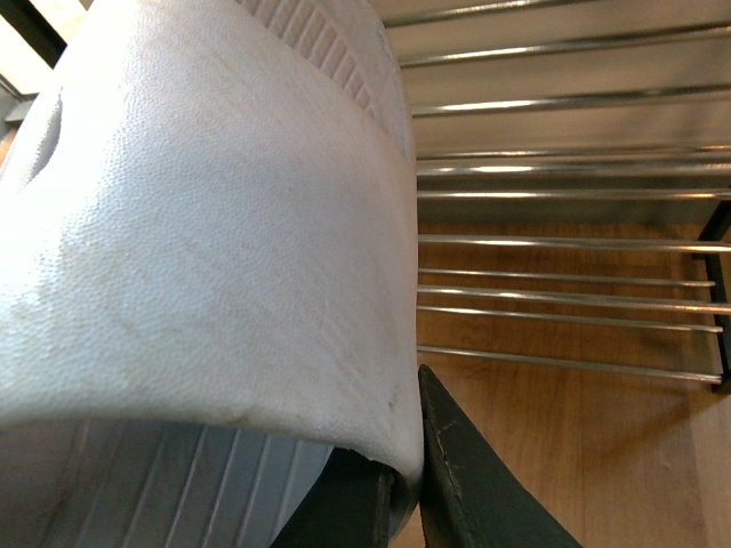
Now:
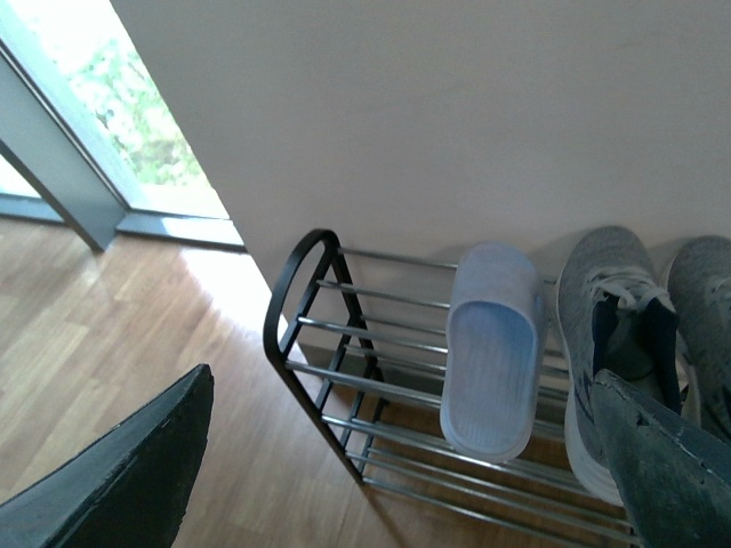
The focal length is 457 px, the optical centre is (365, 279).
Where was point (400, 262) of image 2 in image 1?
hidden
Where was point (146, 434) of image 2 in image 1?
on the gripper
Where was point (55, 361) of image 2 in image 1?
hidden
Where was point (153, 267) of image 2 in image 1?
hidden
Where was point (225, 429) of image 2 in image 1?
hidden
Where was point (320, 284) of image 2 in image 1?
hidden
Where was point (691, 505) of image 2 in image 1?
on the gripper
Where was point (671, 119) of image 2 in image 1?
out of view
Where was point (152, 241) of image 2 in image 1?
hidden
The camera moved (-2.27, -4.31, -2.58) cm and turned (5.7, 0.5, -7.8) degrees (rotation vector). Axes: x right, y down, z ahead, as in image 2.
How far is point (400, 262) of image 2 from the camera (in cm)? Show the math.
In image 1: hidden, so can't triangulate
Depth ~ 58.1 cm
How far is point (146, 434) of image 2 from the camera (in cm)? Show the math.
In image 1: it moves with the camera, so can't triangulate
Depth ~ 7.4 cm
